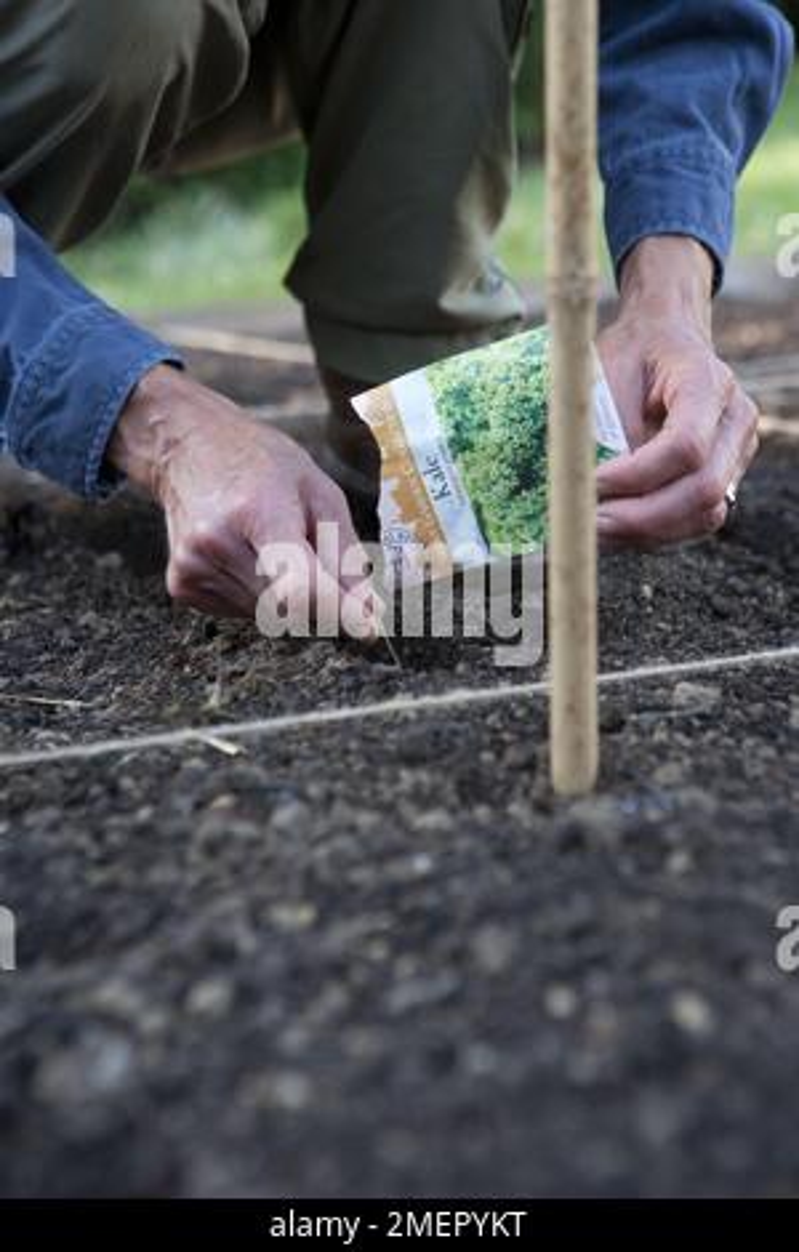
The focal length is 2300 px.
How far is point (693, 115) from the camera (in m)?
1.157
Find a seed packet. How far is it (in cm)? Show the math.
Position in the image: (470, 456)
Edges: (387, 579), (547, 331)
Apparent size = sqrt((547 - 387)**2 + (579 - 331)**2) = 295 px
Real size ~ 13.0 cm
Distance from the camera = focal length * real size / apparent size = 2300 * 13.0 / 295 = 101.4 cm
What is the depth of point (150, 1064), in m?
0.761
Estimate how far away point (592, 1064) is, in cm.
75.0
